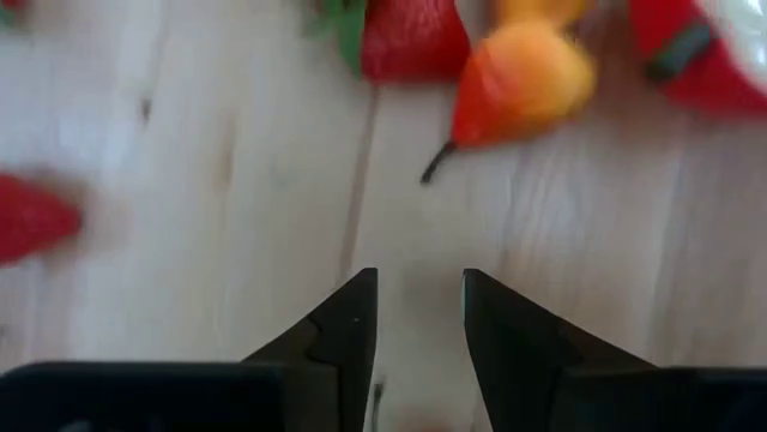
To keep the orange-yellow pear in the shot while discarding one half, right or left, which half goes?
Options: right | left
left
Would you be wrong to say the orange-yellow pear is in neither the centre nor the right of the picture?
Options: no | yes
yes
